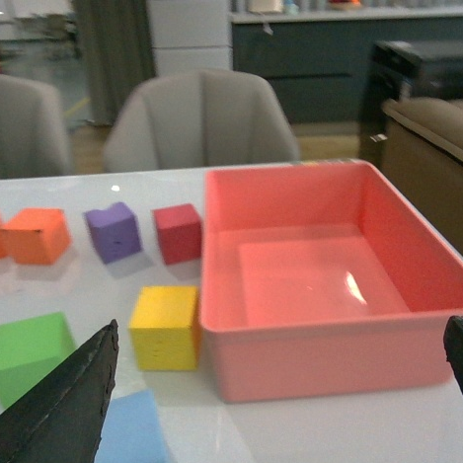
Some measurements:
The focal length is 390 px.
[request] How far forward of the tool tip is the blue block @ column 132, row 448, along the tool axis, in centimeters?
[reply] 9.1 cm
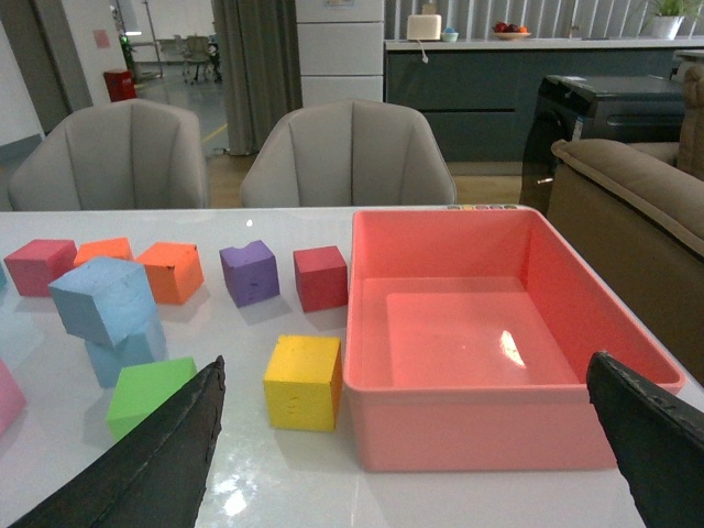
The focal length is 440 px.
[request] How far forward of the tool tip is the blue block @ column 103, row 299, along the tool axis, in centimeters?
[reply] 25.8 cm
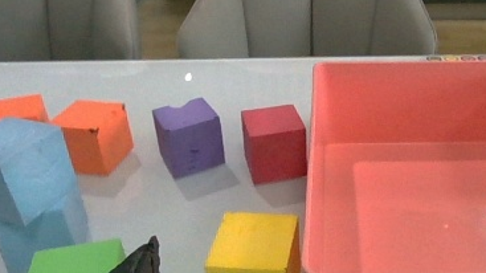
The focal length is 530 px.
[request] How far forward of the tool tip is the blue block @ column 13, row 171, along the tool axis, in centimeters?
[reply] 25.7 cm
